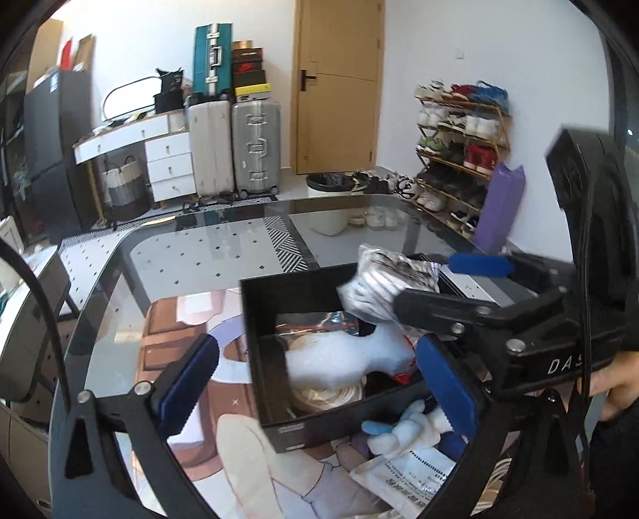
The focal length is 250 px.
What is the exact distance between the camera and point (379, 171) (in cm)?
231.6

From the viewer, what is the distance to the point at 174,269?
0.319m

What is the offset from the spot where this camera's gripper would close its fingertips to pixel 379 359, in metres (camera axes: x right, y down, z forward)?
(0.045, 0.034, 0.035)

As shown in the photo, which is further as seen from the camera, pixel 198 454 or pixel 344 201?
pixel 344 201

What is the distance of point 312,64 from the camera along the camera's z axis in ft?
5.508

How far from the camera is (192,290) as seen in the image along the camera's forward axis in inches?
11.22

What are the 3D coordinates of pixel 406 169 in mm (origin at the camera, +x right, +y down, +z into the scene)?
(833, -908, 2090)

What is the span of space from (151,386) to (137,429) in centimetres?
2.2

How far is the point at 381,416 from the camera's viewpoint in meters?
0.140

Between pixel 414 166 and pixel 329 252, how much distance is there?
201.8 centimetres

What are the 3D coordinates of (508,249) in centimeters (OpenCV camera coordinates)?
(125.6, -10.4, 126.0)

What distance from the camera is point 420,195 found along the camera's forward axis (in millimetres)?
1781

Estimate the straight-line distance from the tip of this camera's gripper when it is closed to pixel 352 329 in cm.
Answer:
9.8

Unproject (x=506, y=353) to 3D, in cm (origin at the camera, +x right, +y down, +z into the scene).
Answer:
(6.3, 3.0, 6.0)

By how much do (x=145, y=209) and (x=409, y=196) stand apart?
2144mm

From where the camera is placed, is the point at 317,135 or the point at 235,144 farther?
the point at 317,135

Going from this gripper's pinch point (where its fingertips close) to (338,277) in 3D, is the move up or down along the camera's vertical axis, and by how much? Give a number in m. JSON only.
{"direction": "up", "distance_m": 0.024}

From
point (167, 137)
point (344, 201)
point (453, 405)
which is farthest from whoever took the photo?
point (167, 137)

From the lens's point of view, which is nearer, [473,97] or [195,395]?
[195,395]

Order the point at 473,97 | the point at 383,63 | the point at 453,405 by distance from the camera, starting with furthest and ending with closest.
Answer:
1. the point at 383,63
2. the point at 473,97
3. the point at 453,405

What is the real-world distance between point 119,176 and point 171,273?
1.691m

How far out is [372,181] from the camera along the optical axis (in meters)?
1.877

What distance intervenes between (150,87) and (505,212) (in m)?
2.685

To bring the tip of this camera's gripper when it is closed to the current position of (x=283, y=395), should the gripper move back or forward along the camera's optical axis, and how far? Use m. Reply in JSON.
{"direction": "forward", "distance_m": 0.046}

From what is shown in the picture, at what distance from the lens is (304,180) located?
7.084 feet

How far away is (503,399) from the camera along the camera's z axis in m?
0.052

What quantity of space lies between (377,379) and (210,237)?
0.354 m
